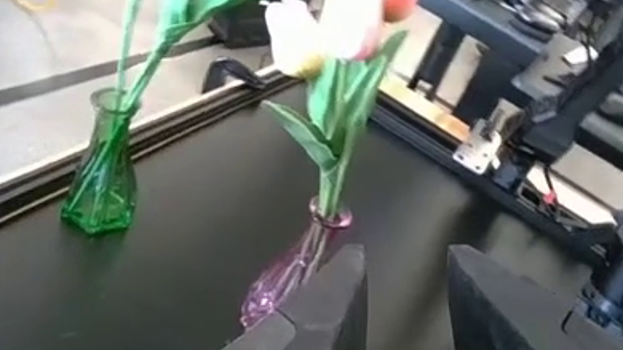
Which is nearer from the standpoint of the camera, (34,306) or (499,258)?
(34,306)

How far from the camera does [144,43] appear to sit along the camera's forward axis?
7.795 feet

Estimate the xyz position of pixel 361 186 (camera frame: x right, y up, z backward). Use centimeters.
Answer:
(6.8, -1.5, -68.1)

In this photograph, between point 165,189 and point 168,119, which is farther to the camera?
point 168,119

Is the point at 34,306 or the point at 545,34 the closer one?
the point at 34,306

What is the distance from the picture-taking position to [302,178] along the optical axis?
651 mm

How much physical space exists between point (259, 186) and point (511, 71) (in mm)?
689

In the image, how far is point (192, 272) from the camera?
0.491 meters

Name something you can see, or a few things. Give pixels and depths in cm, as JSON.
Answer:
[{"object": "green vase", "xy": [103, 171], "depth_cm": 46.5}]

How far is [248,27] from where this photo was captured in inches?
101.31

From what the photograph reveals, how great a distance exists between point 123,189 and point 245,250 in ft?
0.421

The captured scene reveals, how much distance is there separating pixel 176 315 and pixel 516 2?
986mm

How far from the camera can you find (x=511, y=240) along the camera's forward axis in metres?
0.701

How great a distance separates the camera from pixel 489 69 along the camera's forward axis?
1.081 m

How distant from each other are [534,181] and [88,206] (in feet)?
2.030

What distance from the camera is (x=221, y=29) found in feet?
8.366

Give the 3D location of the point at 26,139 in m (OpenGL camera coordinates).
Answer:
(-0.888, 0.110, -1.707)

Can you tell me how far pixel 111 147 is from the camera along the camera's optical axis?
453mm
